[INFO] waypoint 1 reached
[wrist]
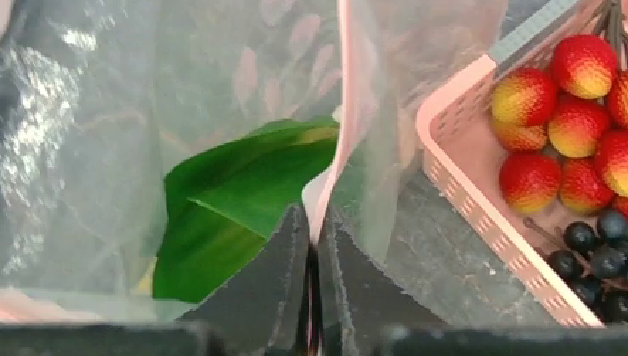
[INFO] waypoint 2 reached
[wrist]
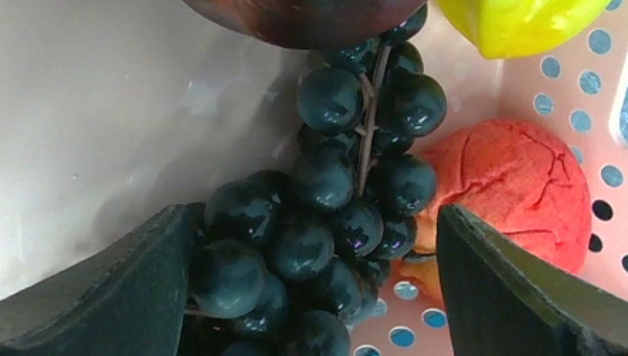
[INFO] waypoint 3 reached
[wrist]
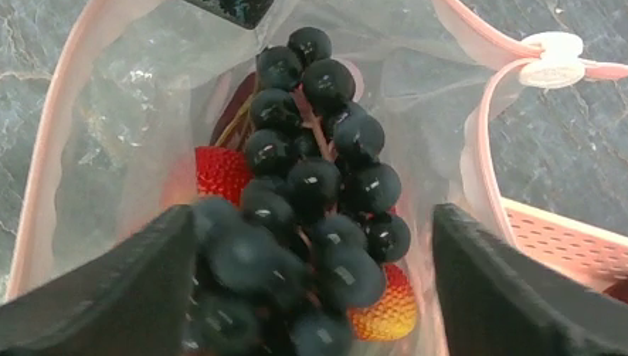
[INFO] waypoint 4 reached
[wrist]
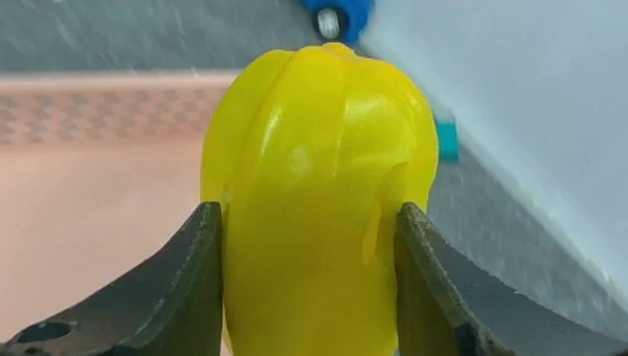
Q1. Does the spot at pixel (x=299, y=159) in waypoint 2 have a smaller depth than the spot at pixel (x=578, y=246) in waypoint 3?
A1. yes

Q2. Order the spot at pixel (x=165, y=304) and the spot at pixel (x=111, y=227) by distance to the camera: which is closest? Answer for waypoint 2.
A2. spot at pixel (x=165, y=304)

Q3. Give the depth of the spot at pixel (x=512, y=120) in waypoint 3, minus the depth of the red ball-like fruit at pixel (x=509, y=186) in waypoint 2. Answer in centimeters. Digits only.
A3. 29.4

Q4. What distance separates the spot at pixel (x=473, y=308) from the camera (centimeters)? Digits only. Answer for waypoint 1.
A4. 39.8

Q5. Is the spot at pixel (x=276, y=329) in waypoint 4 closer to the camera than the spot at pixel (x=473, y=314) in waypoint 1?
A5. yes

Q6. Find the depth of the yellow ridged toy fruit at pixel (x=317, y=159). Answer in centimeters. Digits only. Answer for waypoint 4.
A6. 12.2

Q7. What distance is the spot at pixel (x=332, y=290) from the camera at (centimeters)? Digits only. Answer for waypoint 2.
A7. 16.9

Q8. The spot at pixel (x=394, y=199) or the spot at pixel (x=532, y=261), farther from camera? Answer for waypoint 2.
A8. spot at pixel (x=394, y=199)

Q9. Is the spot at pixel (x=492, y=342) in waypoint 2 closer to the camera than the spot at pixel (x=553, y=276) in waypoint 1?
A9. yes

